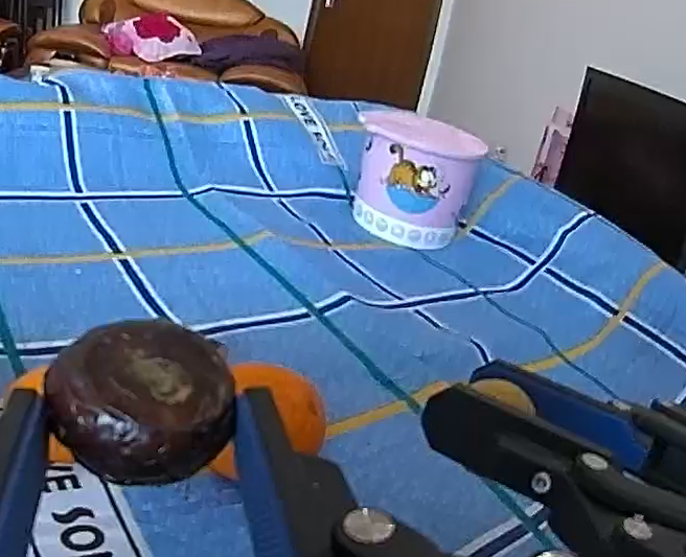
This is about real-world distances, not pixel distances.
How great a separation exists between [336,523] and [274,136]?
465mm

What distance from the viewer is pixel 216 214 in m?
0.417

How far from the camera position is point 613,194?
1854 millimetres

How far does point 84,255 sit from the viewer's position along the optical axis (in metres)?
0.324

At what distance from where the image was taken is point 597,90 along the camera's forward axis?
6.356ft

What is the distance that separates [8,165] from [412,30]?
427.6 cm

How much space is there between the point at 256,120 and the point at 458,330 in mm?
256

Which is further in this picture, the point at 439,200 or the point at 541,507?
the point at 439,200

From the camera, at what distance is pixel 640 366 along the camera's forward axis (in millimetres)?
398

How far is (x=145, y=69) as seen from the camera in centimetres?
287.5

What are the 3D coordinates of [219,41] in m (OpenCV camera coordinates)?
(-0.661, -1.359, 3.444)

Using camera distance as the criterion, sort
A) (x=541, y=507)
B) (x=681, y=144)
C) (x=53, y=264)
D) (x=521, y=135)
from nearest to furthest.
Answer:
(x=541, y=507) → (x=53, y=264) → (x=681, y=144) → (x=521, y=135)

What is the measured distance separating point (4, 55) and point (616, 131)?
115.41 inches

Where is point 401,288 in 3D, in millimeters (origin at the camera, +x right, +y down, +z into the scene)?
(37, 7, 407)

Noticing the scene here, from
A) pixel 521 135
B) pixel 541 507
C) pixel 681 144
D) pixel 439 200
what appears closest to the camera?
pixel 541 507

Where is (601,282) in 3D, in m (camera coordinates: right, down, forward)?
(0.197, 0.005, 0.453)

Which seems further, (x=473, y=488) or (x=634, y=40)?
(x=634, y=40)

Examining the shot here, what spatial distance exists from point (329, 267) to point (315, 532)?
31.6 centimetres

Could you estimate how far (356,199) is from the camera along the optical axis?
50.9 cm

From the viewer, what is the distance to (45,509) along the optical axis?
17.4 centimetres

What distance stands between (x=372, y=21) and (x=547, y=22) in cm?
142.6

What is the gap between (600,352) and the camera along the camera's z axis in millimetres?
409

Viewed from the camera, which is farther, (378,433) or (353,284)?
(353,284)
